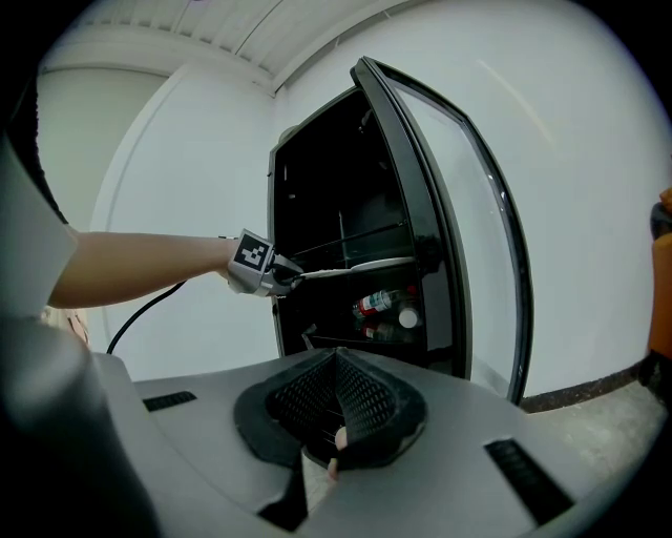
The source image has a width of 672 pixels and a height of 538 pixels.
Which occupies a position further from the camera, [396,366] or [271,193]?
[271,193]

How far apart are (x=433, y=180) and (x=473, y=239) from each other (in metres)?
0.390

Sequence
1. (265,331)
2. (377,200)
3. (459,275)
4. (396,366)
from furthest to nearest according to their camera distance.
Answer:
(265,331) → (377,200) → (459,275) → (396,366)

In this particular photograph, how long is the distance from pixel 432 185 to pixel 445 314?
0.424ft

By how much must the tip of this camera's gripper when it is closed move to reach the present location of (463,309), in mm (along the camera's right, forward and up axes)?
(123, 14, 17)

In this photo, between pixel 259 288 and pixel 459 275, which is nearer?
pixel 459 275

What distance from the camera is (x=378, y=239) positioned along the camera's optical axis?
542 mm

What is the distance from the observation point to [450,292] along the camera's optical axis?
12.9 centimetres

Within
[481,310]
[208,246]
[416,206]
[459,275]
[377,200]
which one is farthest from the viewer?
[377,200]

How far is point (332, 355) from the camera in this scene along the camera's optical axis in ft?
0.327

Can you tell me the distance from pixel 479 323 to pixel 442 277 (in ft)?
1.354

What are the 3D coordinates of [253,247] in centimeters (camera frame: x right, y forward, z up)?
(-12.3, 21.6, 3.4)

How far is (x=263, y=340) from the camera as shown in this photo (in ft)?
2.684

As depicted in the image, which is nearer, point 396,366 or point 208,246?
point 396,366

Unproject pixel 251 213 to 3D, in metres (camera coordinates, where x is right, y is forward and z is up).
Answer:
(-0.531, 0.880, 0.351)

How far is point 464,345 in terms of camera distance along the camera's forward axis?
11.7 cm

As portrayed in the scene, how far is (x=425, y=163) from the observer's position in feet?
0.448

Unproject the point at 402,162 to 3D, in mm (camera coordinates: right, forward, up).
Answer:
(80, 163, 131)

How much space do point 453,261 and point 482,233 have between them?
40.8 centimetres

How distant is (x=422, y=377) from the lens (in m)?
0.067

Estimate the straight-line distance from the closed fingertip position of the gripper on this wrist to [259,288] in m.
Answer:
0.167

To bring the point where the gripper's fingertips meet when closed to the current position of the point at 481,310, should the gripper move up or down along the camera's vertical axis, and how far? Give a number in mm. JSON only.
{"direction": "down", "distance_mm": 64}

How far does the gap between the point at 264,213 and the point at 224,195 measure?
0.891 feet

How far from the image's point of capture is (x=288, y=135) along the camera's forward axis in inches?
14.69

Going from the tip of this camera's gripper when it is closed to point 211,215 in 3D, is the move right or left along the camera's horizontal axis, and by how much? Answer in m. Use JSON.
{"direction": "left", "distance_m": 0.659}

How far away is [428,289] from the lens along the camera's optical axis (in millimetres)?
148

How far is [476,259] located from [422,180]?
15.50 inches
